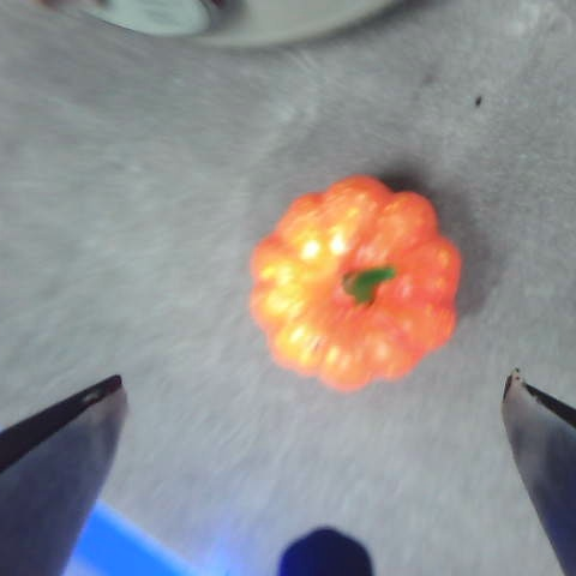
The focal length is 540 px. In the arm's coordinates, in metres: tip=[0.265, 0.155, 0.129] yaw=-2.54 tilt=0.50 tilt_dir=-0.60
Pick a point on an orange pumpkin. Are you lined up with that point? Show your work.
Orange pumpkin: pixel (357, 270)
Spot straight below the gripper: (351, 373)
Error right in the picture ≈ 0.003 m
Error up in the picture ≈ 0.038 m
Picture right, in the arm's axes = (cos(yaw), sin(yaw)) = (cos(-2.54), sin(-2.54)) = (-0.824, -0.566)
Picture up, in the arm's axes = (-sin(yaw), cos(yaw)) = (0.566, -0.824)
Move = error right * picture right + error up * picture up = 0.003 * (-0.824, -0.566) + 0.038 * (0.566, -0.824) = (0.019, -0.033) m
Target = tip + move = (0.265, 0.155) + (0.019, -0.033) = (0.284, 0.122) m
Length of the move = sqrt(0.019^2 + (-0.033)^2) = 0.038 m
Lined up (within 0.02 m)? 0.038 >= 0.02, so no
